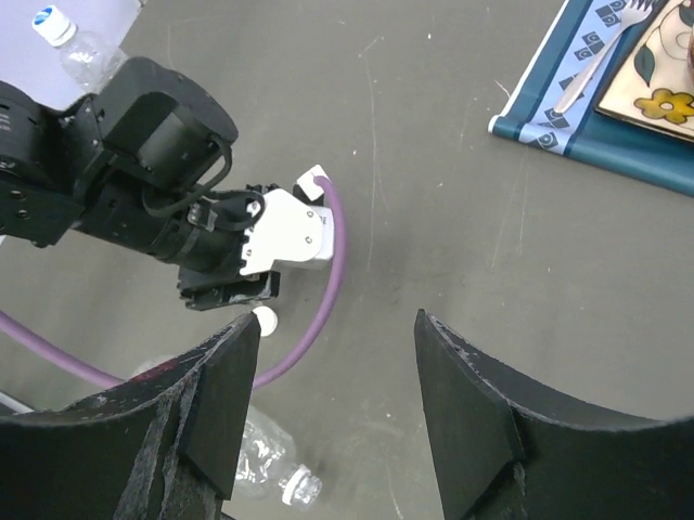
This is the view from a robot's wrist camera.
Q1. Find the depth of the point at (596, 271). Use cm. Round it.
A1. 37cm.

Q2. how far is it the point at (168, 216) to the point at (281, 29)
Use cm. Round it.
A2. 48cm.

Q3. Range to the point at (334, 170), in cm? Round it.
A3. 50cm.

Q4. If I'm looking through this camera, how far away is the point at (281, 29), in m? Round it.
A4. 0.63m.

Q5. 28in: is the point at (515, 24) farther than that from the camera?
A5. No.

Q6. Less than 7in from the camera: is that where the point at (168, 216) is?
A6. No.

